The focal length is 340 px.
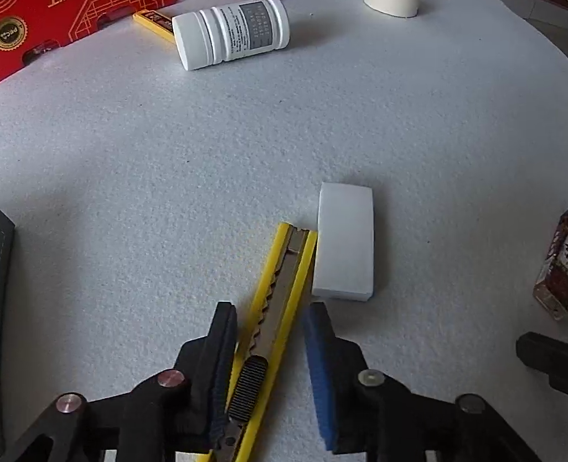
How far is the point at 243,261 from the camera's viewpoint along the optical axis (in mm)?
139

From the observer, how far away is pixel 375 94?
0.194 metres

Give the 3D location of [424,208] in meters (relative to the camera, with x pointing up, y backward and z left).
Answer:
(0.011, -0.156, -0.068)

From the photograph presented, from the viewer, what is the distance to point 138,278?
133mm

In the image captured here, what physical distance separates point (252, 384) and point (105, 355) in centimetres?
6.1

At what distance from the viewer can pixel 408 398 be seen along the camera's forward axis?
0.070m

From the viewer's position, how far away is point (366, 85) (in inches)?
7.81

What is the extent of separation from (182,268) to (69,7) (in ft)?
0.847

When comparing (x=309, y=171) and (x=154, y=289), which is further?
(x=309, y=171)

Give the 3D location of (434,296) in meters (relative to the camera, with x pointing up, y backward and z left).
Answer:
(-0.028, -0.135, -0.065)

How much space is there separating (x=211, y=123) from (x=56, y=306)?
0.122 meters

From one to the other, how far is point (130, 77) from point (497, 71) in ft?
0.961

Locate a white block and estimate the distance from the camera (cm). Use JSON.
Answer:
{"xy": [345, 251], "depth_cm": 13.3}

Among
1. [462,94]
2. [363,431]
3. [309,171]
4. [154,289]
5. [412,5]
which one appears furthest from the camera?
[412,5]

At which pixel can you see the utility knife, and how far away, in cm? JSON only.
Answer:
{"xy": [272, 311], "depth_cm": 12.6}

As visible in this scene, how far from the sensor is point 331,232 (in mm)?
136

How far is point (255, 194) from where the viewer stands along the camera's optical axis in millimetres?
155

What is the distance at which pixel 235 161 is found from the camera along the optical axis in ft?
0.537

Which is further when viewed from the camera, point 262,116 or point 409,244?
point 262,116
